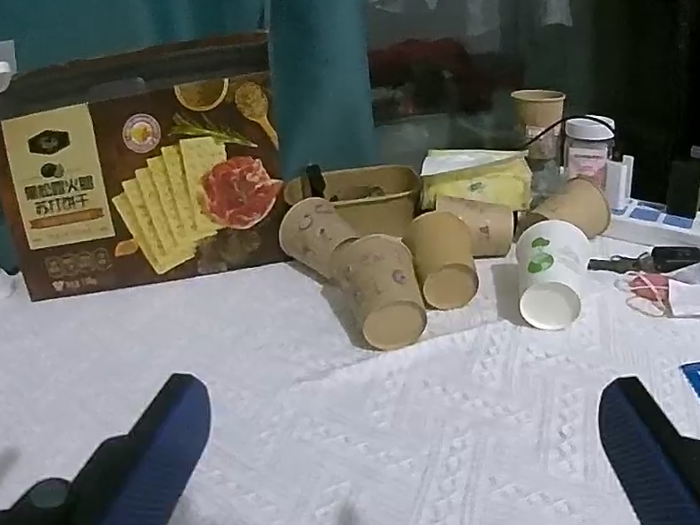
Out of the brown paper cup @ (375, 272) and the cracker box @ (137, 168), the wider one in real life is the cracker box.
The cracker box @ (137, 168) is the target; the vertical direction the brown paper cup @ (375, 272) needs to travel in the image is up.
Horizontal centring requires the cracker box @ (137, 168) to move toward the right.
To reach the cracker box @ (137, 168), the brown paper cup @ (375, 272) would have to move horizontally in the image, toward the left.
